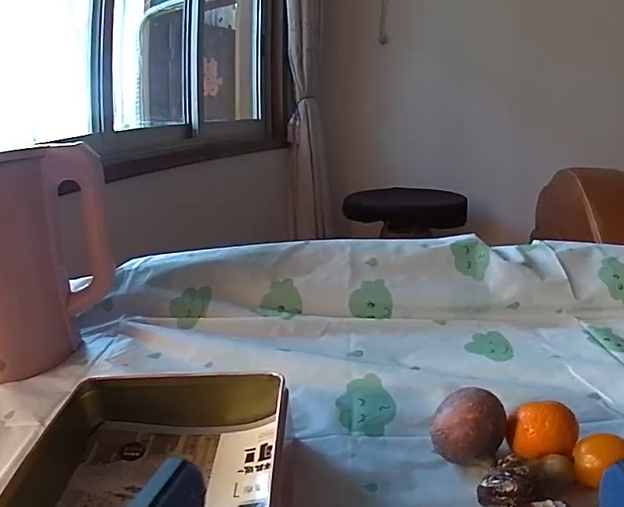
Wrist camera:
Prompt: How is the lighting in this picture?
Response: Bright daylight comes through the window at the left and washes out part of it, while the room itself is dimmer.

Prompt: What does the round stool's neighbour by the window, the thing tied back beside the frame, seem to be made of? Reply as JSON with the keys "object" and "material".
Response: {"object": "curtain", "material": "fabric"}

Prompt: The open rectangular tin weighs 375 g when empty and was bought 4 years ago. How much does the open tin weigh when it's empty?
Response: The open tin weighs 375 g when empty.

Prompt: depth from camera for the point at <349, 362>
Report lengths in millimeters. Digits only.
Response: 385

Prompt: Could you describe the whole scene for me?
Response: A table covered with a white cloth printed with green cartoon faces holds a pink pitcher-like container, an open rectangular tin and a small group of fruit. Behind it are a dark round stool, part of a brown seat, and a window with a curtain tied back beside it.

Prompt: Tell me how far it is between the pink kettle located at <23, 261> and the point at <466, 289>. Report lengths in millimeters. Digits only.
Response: 448

